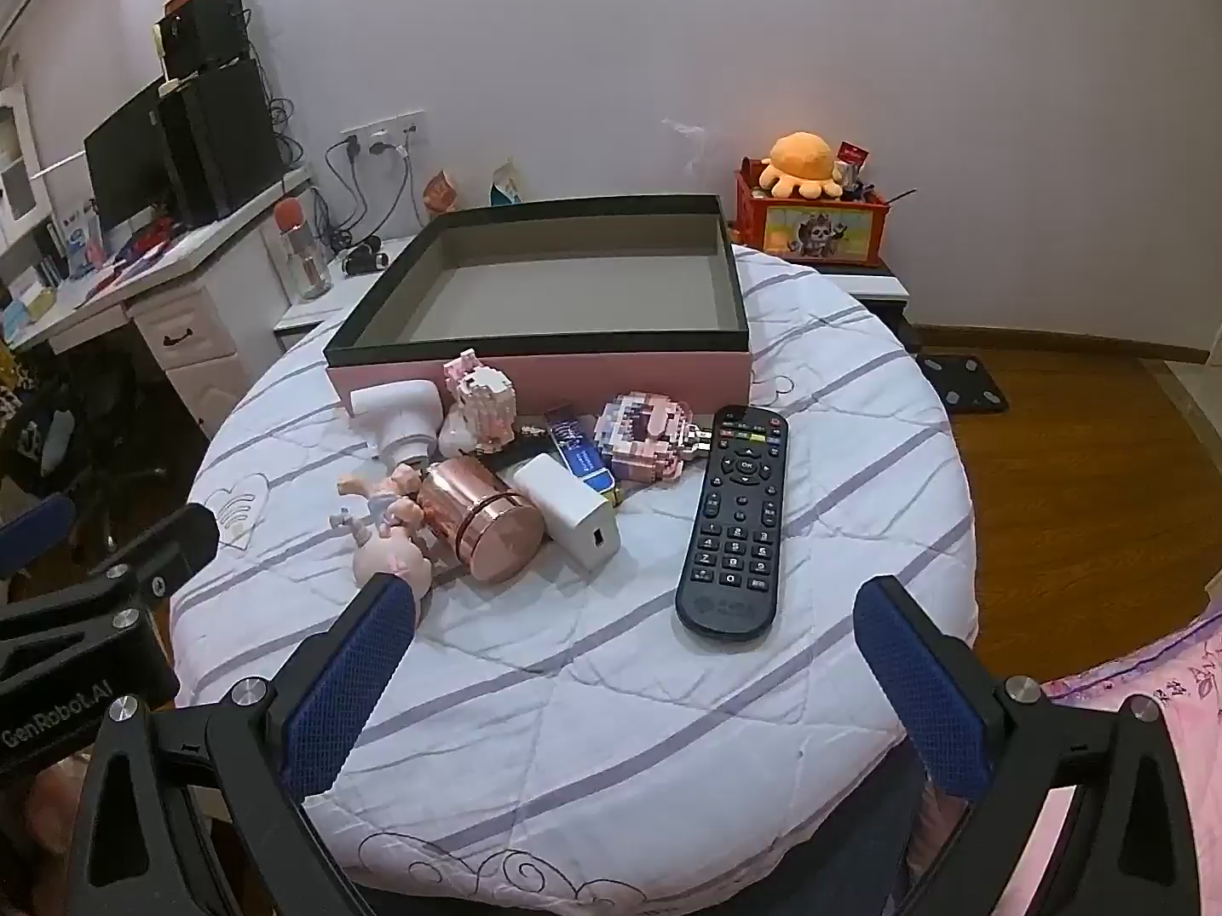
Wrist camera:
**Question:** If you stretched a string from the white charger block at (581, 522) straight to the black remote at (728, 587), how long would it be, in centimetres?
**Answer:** Somewhere around 7.1 centimetres.

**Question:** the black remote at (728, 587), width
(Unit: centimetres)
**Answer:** I'd put it at 4.2 centimetres.

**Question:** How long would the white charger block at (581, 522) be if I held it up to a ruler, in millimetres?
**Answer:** Roughly 64 millimetres.

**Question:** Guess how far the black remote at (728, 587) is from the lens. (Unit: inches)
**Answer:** Approximately 8.8 inches.

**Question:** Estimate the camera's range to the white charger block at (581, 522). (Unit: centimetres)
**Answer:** 23.1 centimetres from the camera.

